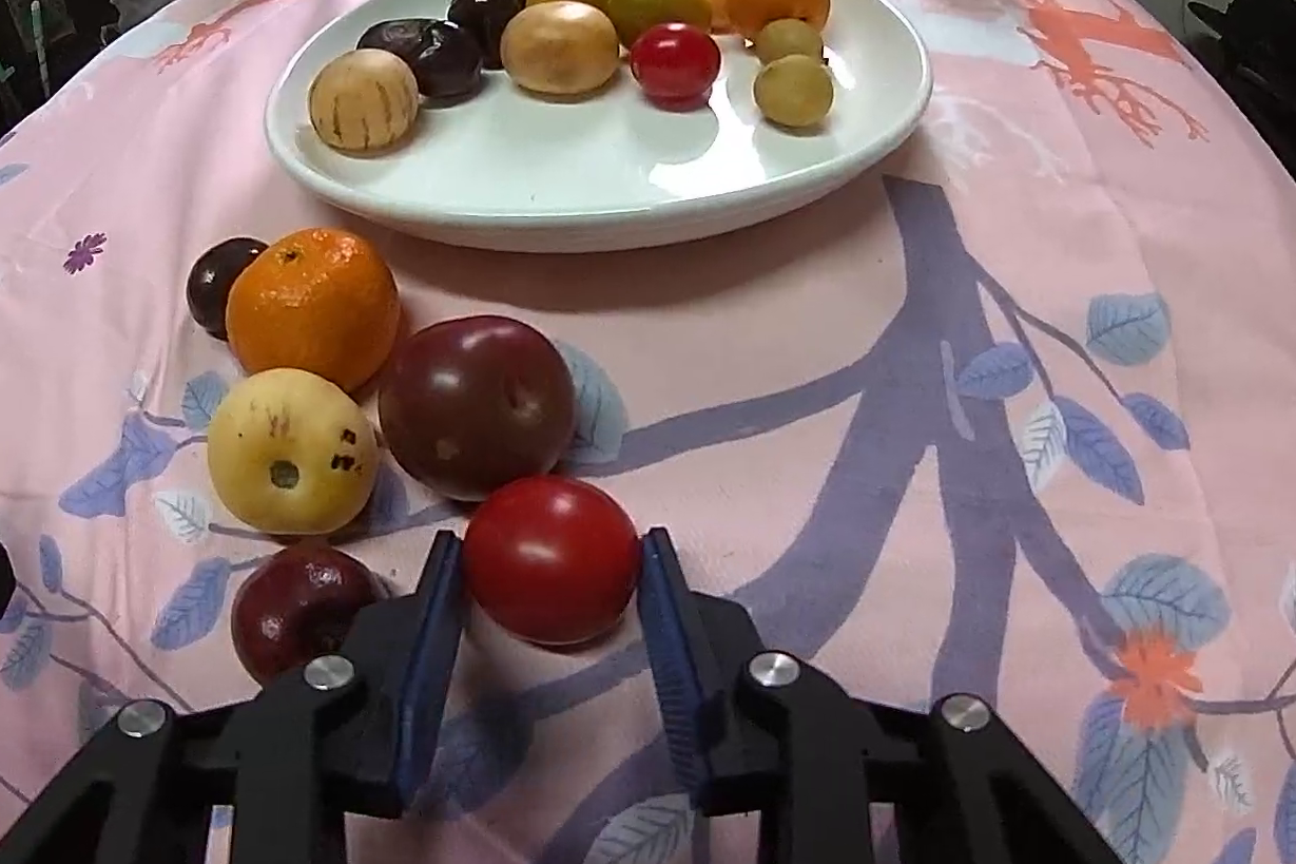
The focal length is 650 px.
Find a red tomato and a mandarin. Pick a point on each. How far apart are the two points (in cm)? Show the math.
Red tomato: at (547, 551), depth ≈ 10.9 cm
Mandarin: at (312, 303), depth ≈ 14.6 cm
Gap across the image ≈ 7.4 cm
Depth gap = 14.6 - 10.9 = 3.7 cm
Straight-line distance = √(gap across the image² + depth gap²) = √(7.4² + 3.7²) = 8.3 cm
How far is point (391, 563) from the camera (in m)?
0.136
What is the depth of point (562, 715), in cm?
11.4
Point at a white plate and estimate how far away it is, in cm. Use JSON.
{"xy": [500, 170], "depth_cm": 21.2}
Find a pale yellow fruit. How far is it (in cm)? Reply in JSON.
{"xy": [289, 445], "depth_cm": 12.4}
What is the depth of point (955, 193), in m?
0.185
